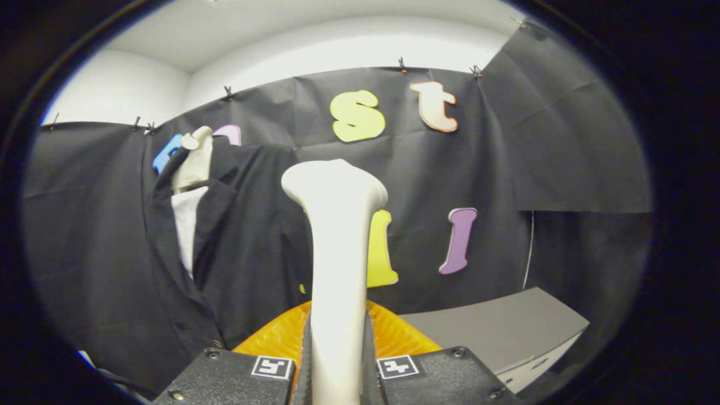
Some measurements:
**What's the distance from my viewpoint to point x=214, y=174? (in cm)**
30.2 centimeters.

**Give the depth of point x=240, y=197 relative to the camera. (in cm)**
30.3 centimeters.

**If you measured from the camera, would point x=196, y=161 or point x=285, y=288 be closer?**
Point x=285, y=288.

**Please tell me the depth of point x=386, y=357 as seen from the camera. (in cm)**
6.7 centimeters.

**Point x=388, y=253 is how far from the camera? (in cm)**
74.5 centimeters.

